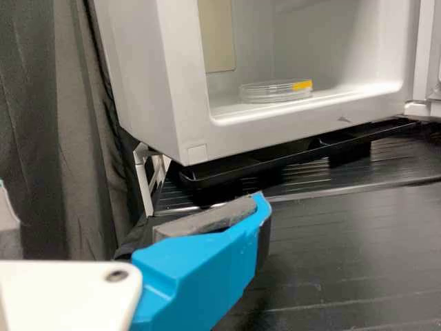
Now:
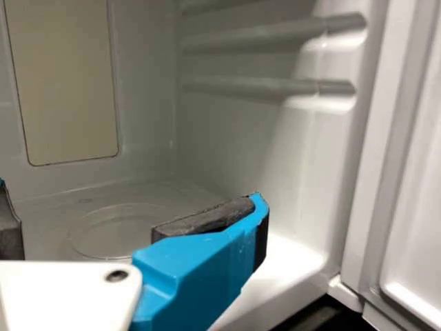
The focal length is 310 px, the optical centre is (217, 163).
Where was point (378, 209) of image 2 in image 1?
[434, 35]
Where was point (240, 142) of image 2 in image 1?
[330, 33]
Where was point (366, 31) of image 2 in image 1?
out of view
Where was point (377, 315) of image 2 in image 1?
[439, 106]
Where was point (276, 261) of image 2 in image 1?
[366, 89]
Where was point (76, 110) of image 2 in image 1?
[208, 34]
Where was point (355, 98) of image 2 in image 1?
out of view
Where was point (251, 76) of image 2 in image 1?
out of view
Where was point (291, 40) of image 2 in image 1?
out of view
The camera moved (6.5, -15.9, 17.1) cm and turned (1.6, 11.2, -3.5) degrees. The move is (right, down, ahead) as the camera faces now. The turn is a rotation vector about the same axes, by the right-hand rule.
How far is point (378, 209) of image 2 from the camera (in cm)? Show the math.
Match in image 1: (434, 35)
Lens distortion: small
Corrected for the turn = (434, 35) rotated by (-1.6, -11.2, 3.5) degrees = (358, 68)
Disparity in y = 68 - 209 = -141 px
Pixels from centre = 68 - 163 = -95 px
Depth = (focal length · move down - pixels from centre · move ahead) / disparity = (310 · (-15.9) - (-95) · 17.1) / (-141) = (-4929 - (-1624.5)) / (-141) = -3304.5 / (-141) = 23.4 cm
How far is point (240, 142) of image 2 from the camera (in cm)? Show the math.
Match in image 1: (330, 33)
Lens distortion: small
Corrected for the turn = (330, 33) rotated by (-1.6, -11.2, 3.5) degrees = (271, 54)
Disparity in y = 54 - 142 = -88 px
Pixels from centre = 54 - 163 = -109 px
Depth = (focal length · move down - pixels from centre · move ahead) / disparity = (310 · (-15.9) - (-109) · 17.1) / (-88) = (-4929 - (-1863.9)) / (-88) = -3065.1 / (-88) = 34.8 cm
